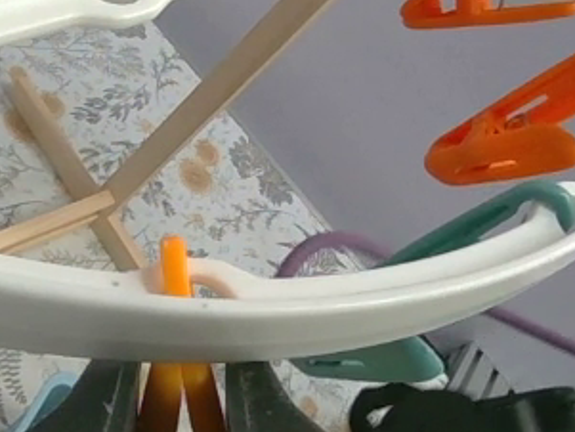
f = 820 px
Prompt: Could you estimate how far point (x=23, y=186) is from the camera? Measure in centimeters.
Response: 67.4 cm

Prompt: Please verify whether the lens is less than 20 cm from point (x=369, y=308). Answer yes or no.
Response: yes

Prompt: What distance separates point (x=83, y=337) from the camera? Measure in centimeters.
Response: 10.8 cm

